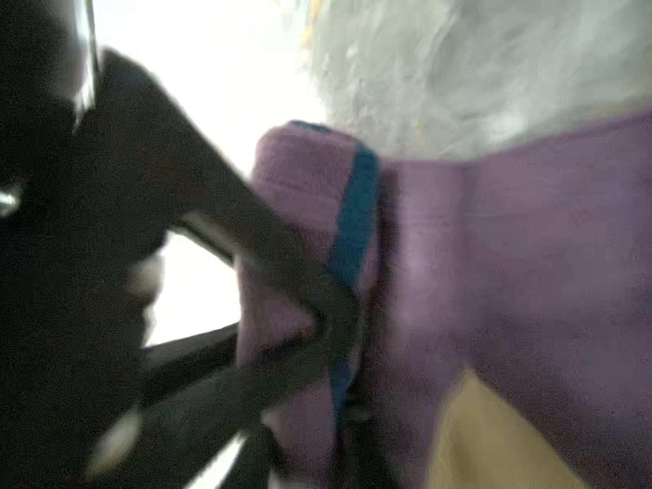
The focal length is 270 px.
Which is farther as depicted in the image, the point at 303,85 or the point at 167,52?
the point at 167,52

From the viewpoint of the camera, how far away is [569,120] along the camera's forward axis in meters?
0.078

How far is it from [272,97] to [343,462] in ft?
0.383

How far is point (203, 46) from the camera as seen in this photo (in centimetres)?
11.5

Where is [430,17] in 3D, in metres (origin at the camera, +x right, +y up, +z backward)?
(0.032, 0.066, -0.085)

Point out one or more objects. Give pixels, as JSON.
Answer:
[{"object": "blue band", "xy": [353, 220]}, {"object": "purple sock", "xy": [542, 254]}]

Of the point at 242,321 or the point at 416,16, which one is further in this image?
the point at 416,16

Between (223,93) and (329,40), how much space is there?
49 millimetres

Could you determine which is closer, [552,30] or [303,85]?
[552,30]

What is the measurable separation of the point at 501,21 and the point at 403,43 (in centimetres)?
2.7

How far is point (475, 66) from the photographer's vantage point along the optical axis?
8.3 cm

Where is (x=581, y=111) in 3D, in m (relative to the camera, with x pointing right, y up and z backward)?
(0.067, 0.033, -0.077)

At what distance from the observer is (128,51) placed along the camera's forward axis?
5.17 inches

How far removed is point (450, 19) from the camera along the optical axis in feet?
0.276

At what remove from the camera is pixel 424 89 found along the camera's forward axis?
0.290 feet

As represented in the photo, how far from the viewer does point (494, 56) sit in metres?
0.082

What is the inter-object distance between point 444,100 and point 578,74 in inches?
1.25

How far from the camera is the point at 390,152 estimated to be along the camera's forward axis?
9.4cm
